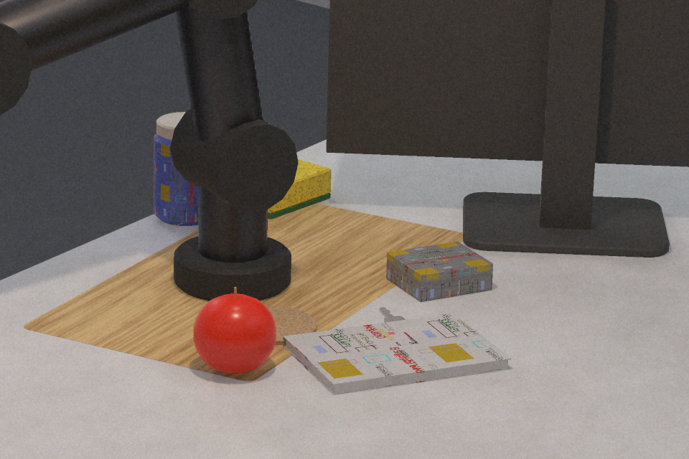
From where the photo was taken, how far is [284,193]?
2429mm

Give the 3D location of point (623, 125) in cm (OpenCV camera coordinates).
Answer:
(29.9, -11.1, 262.8)

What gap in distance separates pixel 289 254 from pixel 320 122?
3.768 m

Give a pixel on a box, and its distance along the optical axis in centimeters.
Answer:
[439, 271], 245.1 centimeters

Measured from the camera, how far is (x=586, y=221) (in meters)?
2.638

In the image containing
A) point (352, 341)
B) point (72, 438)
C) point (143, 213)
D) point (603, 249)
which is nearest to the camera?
point (72, 438)

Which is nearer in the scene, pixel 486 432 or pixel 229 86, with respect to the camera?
pixel 486 432

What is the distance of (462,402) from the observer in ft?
7.279

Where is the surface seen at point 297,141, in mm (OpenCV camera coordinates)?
(-117, -218, 6074)

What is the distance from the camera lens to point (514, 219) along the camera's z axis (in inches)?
104.92

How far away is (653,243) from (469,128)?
23.3 centimetres

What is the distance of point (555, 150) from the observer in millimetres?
2613

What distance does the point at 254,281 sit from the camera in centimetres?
242.9

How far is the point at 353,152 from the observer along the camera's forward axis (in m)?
2.652

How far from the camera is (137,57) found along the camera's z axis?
266.29 inches

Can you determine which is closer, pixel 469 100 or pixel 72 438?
pixel 72 438

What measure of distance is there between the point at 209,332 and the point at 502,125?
1.763 ft

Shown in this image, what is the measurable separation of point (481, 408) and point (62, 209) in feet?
11.270
